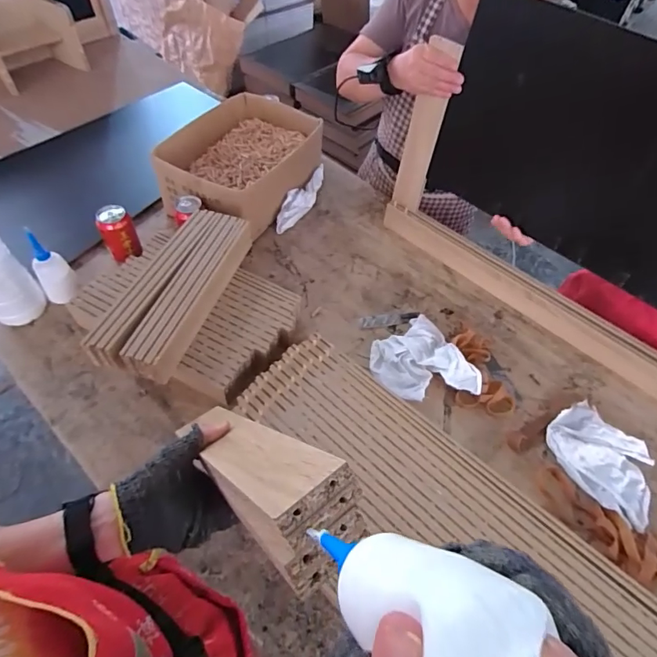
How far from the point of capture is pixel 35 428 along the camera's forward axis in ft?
4.969

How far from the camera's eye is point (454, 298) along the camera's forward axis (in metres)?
0.947

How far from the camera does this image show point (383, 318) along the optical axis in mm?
903

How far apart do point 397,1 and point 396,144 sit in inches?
11.05

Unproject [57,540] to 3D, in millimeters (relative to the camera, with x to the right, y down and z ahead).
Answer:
(-247, 193, 405)

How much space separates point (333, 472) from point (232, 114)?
3.379ft

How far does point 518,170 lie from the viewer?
786 mm

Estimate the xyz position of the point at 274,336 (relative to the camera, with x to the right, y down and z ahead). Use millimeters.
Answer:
(-99, 13, 794)

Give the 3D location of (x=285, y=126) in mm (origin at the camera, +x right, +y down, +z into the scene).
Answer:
(-112, -527, 1124)

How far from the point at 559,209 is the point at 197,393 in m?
0.728

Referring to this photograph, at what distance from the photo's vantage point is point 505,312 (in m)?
0.936

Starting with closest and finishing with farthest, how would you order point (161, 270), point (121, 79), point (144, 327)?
1. point (144, 327)
2. point (161, 270)
3. point (121, 79)

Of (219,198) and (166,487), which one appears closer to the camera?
(166,487)

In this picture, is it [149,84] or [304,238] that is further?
[149,84]

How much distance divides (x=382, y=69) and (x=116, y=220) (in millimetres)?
593

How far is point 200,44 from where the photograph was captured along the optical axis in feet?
7.463

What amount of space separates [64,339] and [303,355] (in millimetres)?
460

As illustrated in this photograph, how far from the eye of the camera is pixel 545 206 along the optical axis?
2.604 feet

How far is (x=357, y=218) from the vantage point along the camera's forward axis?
1071mm

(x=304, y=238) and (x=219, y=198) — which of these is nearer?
(x=219, y=198)

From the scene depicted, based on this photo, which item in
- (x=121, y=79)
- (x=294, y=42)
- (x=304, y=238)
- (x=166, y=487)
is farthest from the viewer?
(x=294, y=42)

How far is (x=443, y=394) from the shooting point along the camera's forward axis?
81.2 cm

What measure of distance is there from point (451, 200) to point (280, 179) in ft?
1.415
